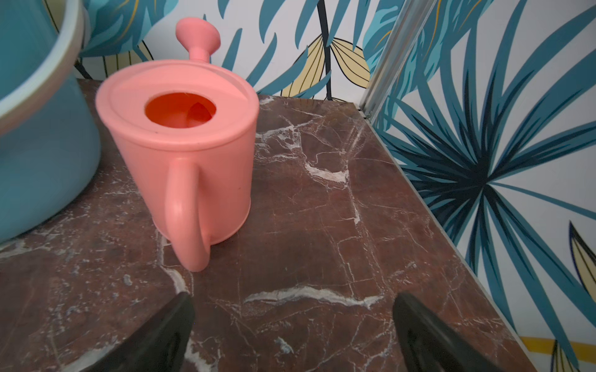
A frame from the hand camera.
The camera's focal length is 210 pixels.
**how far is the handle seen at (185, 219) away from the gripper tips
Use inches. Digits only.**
2.6

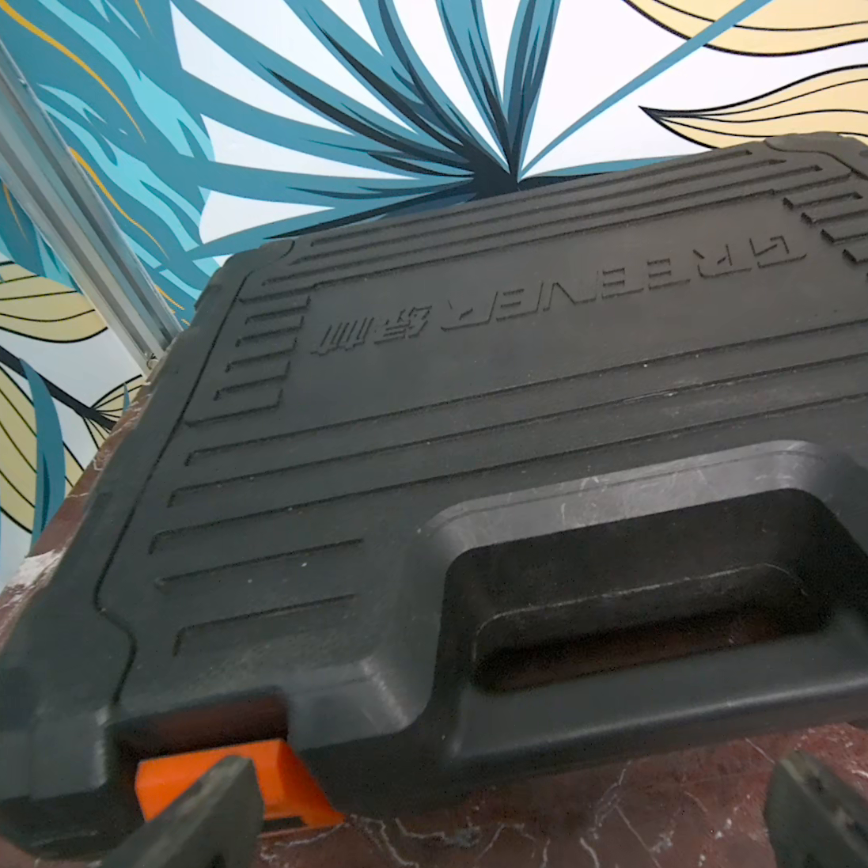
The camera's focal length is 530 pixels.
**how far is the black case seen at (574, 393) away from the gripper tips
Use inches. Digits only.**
4.5

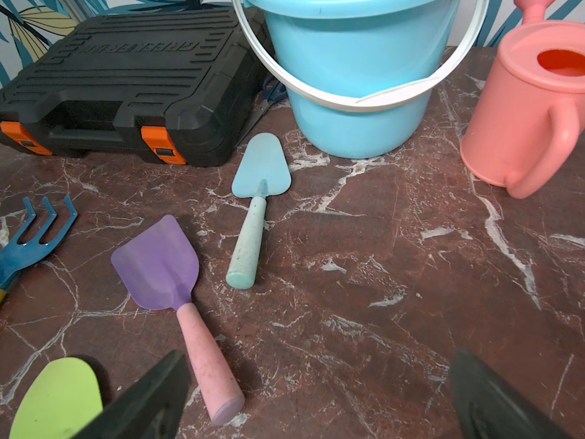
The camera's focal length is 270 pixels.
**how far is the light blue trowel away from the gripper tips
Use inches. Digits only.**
10.8

